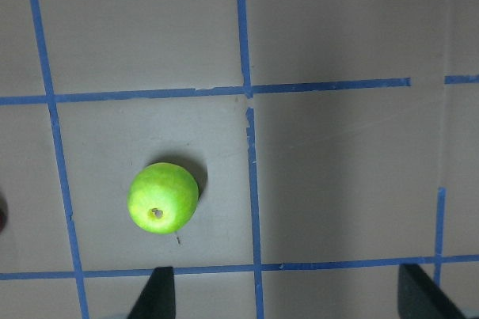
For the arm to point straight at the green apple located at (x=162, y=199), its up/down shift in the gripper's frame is 3.2cm down.
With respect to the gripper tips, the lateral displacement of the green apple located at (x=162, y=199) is 11.5cm to the left.
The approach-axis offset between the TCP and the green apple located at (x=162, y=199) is 23.6cm.
